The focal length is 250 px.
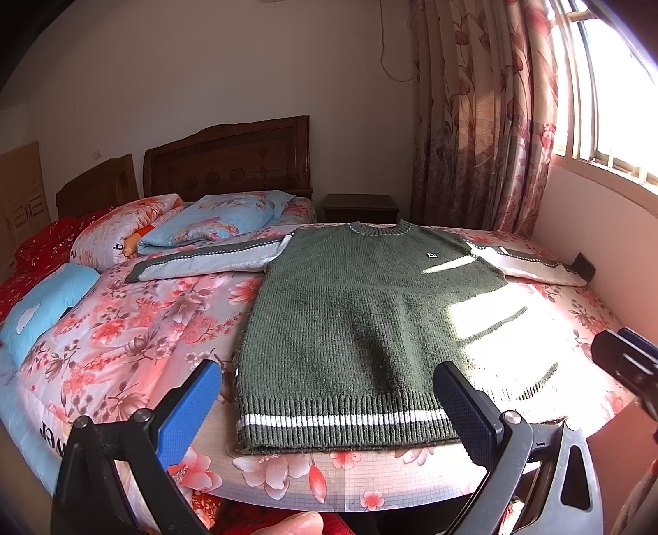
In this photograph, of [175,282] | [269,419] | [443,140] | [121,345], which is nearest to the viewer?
[269,419]

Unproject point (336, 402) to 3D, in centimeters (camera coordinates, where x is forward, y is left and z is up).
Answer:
(21.7, -0.9, -10.7)

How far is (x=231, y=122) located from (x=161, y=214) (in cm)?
95.7

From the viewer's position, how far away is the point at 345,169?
5.622 ft

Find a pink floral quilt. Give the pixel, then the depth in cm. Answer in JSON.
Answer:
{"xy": [123, 234], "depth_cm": 87.9}

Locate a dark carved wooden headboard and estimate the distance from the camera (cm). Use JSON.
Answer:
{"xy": [230, 156], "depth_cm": 159.8}

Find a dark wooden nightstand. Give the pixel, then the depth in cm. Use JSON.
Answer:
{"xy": [361, 208], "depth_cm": 152.1}

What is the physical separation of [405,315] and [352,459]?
18.6cm

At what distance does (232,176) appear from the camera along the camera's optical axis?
5.433ft

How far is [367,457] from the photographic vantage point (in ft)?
0.592

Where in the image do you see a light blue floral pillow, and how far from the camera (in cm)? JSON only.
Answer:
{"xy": [217, 219], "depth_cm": 95.6}

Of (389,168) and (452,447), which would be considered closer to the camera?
(452,447)

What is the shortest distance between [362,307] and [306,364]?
105 millimetres

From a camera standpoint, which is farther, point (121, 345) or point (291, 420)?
point (121, 345)

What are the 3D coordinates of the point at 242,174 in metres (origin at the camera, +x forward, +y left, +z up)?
(1.650, 0.623, 0.825)

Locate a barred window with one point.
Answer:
[608,103]

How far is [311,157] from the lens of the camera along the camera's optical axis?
1678mm

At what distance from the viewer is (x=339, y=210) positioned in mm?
1537

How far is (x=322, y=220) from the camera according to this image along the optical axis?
181.7 cm

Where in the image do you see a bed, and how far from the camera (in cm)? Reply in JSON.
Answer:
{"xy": [136, 329], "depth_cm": 31.9}

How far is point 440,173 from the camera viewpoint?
3.868 feet

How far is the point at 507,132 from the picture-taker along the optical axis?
480mm

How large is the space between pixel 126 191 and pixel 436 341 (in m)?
2.698
